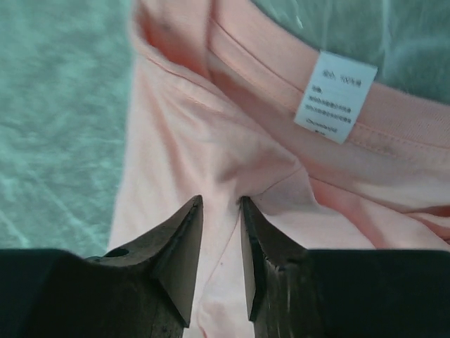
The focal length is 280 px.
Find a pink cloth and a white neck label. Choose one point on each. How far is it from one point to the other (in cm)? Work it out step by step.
Pink cloth: at (221, 75), depth ≈ 13.7 cm
White neck label: at (336, 91), depth ≈ 12.1 cm
Offset in the image plane ≈ 5.3 cm
Depth offset = 13.7 - 12.1 = 1.6 cm
Distance = sqrt(offset in the image plane^2 + depth offset^2) = sqrt(5.3^2 + 1.6^2) = 5.5 cm
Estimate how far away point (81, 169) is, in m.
0.214
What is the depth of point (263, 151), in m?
0.141
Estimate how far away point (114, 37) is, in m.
0.147
